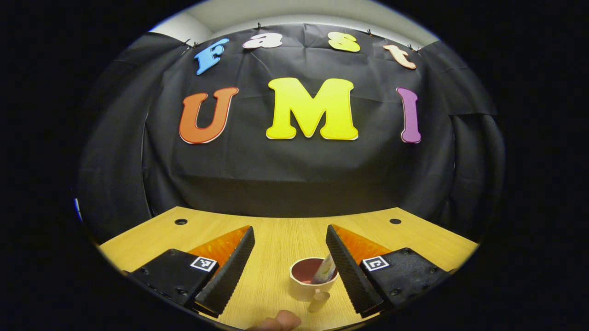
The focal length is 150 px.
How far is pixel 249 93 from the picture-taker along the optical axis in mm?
504

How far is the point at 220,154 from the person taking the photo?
0.505 m

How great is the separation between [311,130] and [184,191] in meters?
0.600

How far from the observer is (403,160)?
1.692 feet

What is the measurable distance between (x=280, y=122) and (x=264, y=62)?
1.203ft

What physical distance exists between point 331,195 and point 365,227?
191 millimetres

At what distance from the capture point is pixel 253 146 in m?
0.509

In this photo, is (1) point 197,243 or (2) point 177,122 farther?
(2) point 177,122

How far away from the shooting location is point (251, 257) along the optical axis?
286 millimetres

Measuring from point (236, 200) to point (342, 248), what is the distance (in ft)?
1.633

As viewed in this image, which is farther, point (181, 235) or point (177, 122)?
point (177, 122)

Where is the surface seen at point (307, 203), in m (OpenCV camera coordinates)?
(0.055, 0.146, 0.534)

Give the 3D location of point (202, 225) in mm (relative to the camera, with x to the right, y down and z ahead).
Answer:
(-309, 218, 401)

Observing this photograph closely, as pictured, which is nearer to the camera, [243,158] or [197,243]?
[197,243]

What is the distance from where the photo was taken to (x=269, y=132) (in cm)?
50.6

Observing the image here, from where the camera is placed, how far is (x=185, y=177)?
49.8 centimetres

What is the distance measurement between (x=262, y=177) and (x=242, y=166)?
84 millimetres

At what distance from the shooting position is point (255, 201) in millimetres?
524

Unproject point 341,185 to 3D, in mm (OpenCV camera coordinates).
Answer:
(184, 68, 528)

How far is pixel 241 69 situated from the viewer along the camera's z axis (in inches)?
19.61

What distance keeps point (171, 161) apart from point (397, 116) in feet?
3.347
